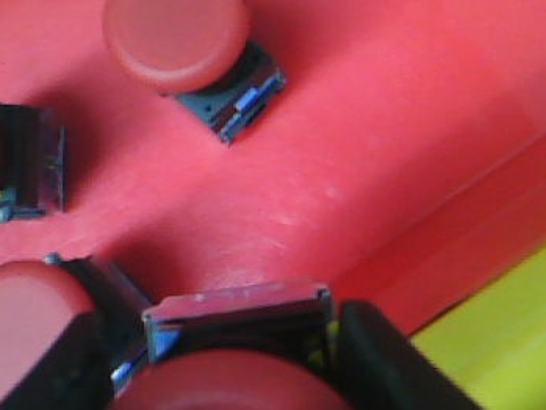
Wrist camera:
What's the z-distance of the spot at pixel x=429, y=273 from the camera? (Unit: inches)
8.8 in.
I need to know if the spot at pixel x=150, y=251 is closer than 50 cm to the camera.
Yes.
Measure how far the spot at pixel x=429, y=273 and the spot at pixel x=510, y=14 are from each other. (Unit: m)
0.095 m.
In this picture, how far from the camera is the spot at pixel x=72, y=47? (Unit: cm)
27.0 cm.
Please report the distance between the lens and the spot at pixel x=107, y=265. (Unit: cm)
24.8 cm.
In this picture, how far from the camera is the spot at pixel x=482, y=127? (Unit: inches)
10.0 in.
